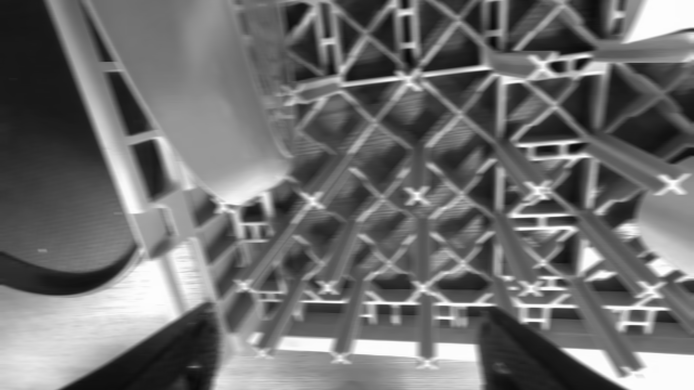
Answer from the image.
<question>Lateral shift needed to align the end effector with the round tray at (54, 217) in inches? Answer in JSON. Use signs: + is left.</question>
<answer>{"left_in": 11.7}</answer>
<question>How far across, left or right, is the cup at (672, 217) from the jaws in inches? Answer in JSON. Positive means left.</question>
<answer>{"left_in": -7.0}</answer>
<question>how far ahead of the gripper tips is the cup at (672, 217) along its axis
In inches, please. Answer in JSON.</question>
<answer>{"answer_in": 3.8}</answer>
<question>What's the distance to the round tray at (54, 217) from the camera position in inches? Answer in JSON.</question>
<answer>{"answer_in": 14.1}</answer>
